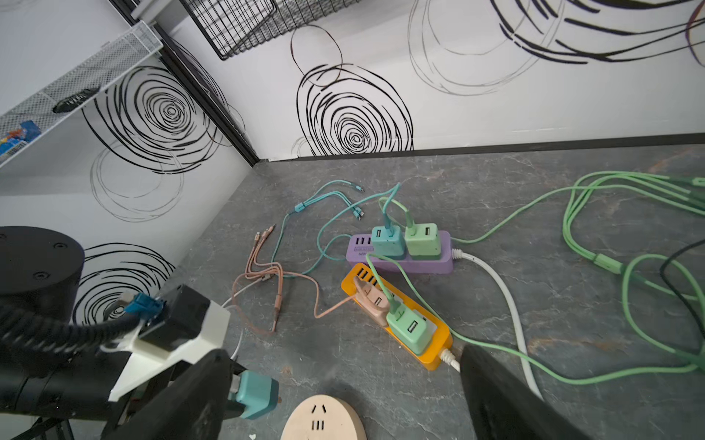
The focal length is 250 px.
1. Which side of the socket at (324, 419) would I tap, left or right as seen in the image, to move it farther from the orange power strip at (435, 358)?
right
2. Working right-to-left across the frame, which of the socket at (324, 419) and the orange power strip at (435, 358) gets handled last, the socket at (324, 419) or the orange power strip at (435, 358)?
the socket
